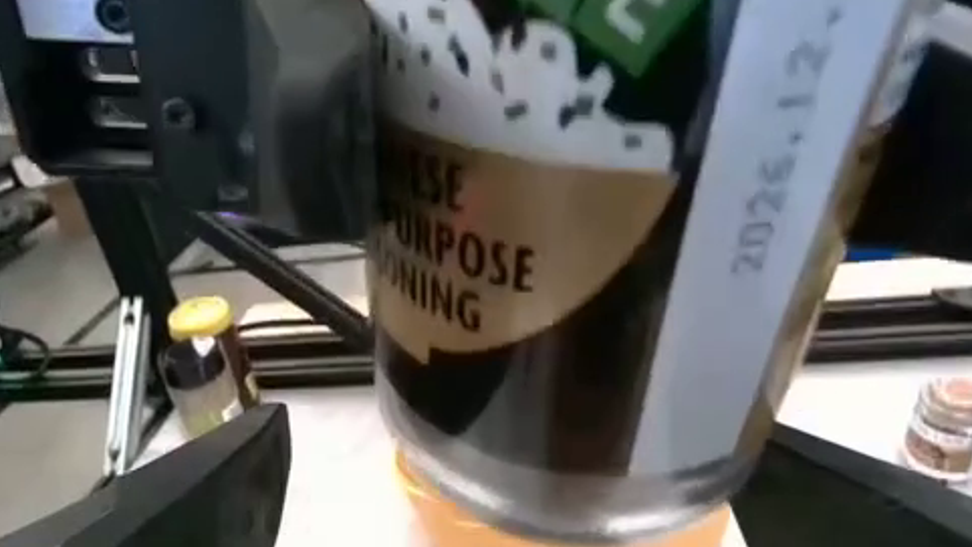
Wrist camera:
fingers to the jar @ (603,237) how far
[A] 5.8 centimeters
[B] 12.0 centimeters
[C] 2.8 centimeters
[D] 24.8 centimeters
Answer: [A]
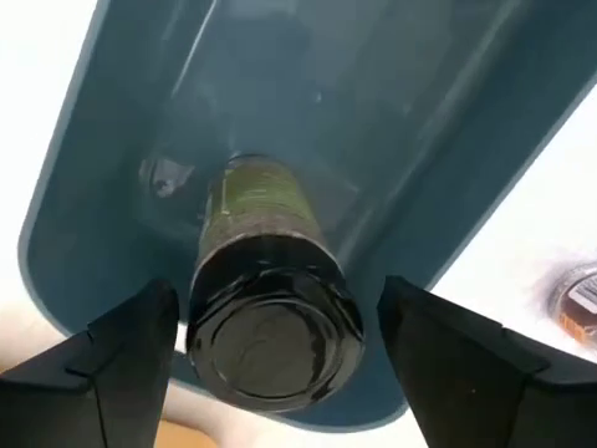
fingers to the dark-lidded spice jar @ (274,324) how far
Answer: 2.2 centimeters
